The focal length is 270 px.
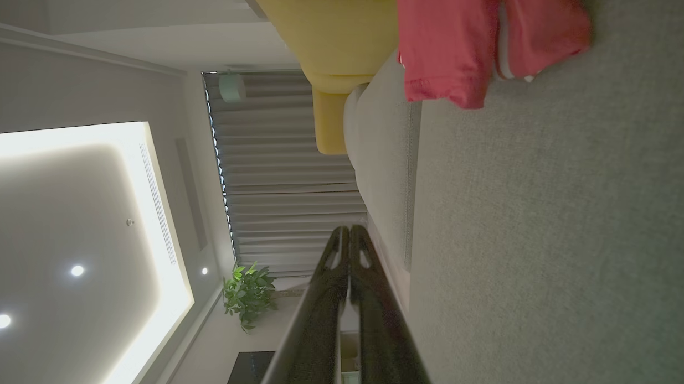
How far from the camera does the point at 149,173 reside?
110.36 inches

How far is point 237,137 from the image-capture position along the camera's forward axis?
3.622 metres

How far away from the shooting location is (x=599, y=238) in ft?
0.359

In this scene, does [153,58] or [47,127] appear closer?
[47,127]

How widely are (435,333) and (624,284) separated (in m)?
0.215

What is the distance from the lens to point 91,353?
2.055 metres

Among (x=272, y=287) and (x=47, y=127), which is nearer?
(x=47, y=127)

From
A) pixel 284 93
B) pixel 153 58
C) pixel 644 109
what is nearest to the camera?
pixel 644 109

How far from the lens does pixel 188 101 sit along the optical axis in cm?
345.8

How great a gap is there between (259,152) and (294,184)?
0.622 metres

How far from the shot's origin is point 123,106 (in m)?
2.477

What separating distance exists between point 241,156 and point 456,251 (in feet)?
12.404

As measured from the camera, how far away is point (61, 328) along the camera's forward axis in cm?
185.8

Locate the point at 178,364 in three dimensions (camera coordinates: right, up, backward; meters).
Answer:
(-1.694, -1.784, -2.675)

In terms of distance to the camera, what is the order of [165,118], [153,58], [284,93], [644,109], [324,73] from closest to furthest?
[644,109] → [324,73] → [153,58] → [165,118] → [284,93]

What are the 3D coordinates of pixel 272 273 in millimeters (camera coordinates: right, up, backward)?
(-1087, -1276, -4192)

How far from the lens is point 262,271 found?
11.023 ft

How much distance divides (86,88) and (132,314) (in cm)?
203.2

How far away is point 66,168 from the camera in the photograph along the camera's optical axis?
2029mm

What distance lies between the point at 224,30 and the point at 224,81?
1.358 metres

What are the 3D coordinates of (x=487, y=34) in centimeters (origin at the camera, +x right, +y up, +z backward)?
(7.4, 8.0, -14.0)

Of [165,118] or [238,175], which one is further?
[238,175]

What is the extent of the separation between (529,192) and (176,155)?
3.749m
